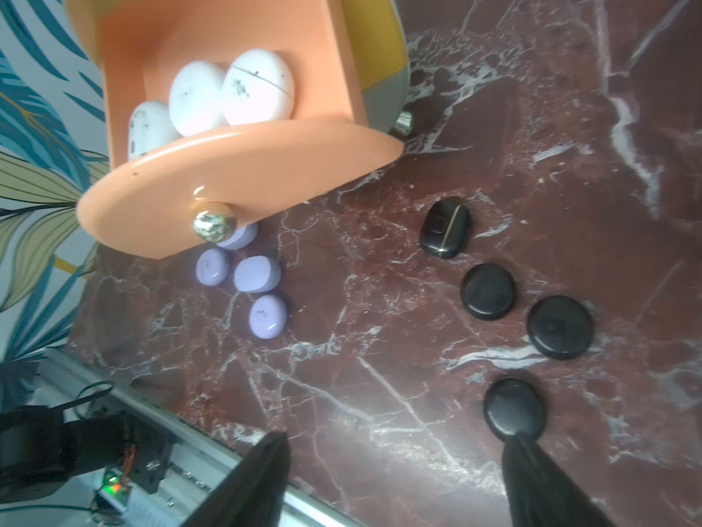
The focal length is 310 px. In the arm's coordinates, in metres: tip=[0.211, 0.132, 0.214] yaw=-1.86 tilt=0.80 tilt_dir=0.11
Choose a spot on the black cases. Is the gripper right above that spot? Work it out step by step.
Black cases: at (487, 290)
Where the gripper would land: (479, 390)
Offset right in the image ≈ 0.015 m
Offset up in the image ≈ 0.081 m
Image right, in the arm's axes = (cos(yaw), sin(yaw)) = (cos(-1.86), sin(-1.86)) = (-0.285, -0.958)
Image up, in the arm's axes = (-sin(yaw), cos(yaw)) = (0.958, -0.285)
Move = offset right * image right + offset up * image up = 0.015 * (-0.285, -0.958) + 0.081 * (0.958, -0.285) = (0.073, -0.037) m
New position = tip + move = (0.211, 0.132) + (0.073, -0.037) = (0.284, 0.095) m
Distance to move = sqrt(0.073^2 + (-0.037)^2) = 0.082 m
Lined up (within 0.02 m)? 0.082 >= 0.02, so no
